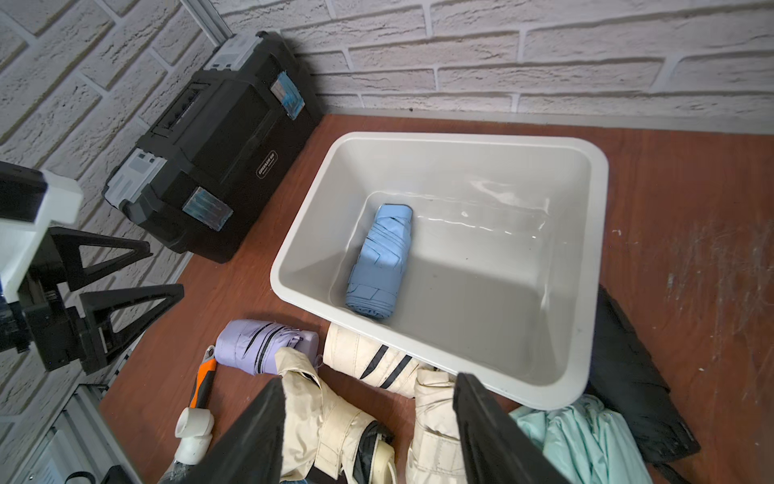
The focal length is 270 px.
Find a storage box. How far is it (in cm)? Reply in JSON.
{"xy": [493, 315], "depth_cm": 33.6}
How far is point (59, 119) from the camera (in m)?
0.458
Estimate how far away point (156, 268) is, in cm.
61.5
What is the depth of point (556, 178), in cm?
27.4
